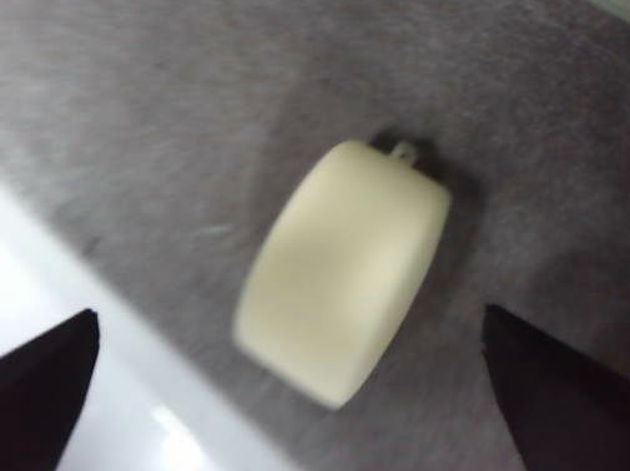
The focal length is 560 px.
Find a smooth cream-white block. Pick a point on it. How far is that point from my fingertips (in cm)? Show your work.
Where the fingertips would meet: pixel (294, 326), depth ≈ 12.3 cm
Smooth cream-white block: pixel (344, 258), depth ≈ 12.5 cm
Ahead = object depth - fingertip depth = 12.5 - 12.3 = 0.2 cm
Right of the fingertips ≈ 1.1 cm
Down from the fingertips ≈ -1.5 cm
Straight-line distance = sqrt(ahead^2 + right^2 + down^2) = sqrt(0.2^2 + 1.1^2 + (-1.5)^2) = 1.9 cm
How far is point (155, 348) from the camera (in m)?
0.19
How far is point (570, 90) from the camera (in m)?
0.14
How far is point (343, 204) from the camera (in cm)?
12.9
